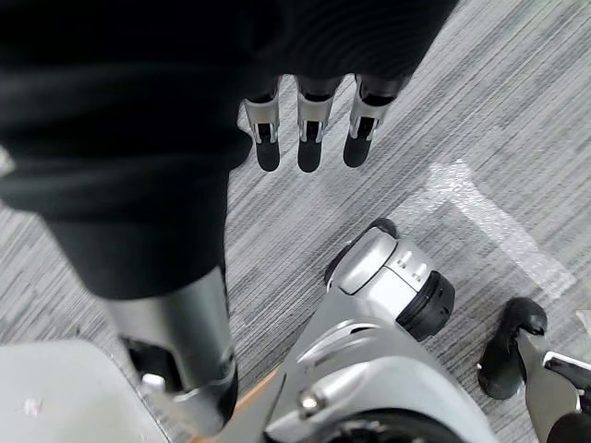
Q1. Measure the point at (319, 373) to the grey floor near (517, 138), straight line.
A1. around 64.2 cm

Q2. Measure the point at (526, 74) to the point at (349, 262), straight line.
A2. around 59.9 cm

Q3. Measure the point at (164, 286) to the point at (386, 399), straight line.
A3. around 10.7 cm

Q4. Measure the point at (389, 135) to the point at (568, 223), straight line.
A4. around 37.5 cm

Q5. Please tell me the depth of the grey floor near (517, 138) as seen from the camera.
A5. around 54.2 cm

Q6. The point at (568, 223) and the point at (349, 262): which of them is farther from the lens?
A6. the point at (568, 223)

